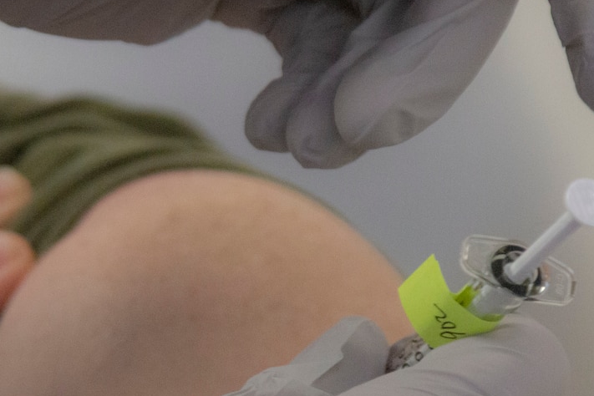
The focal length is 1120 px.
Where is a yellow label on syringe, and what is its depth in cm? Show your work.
Pixel: (440, 307)
Endpoints: (405, 280), (476, 335)
Span in pixels = sqrt((476 - 405)^2 + (335 - 280)^2) = 90 px
True span ≈ 1.8 cm
Depth = focal length * true span / span in pixels = 1120 * 1.8 / 90 = 22.4 cm
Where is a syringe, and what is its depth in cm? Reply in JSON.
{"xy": [497, 280], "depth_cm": 20.6}
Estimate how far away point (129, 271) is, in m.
0.288
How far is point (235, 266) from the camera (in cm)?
28.4
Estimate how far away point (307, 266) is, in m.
0.284
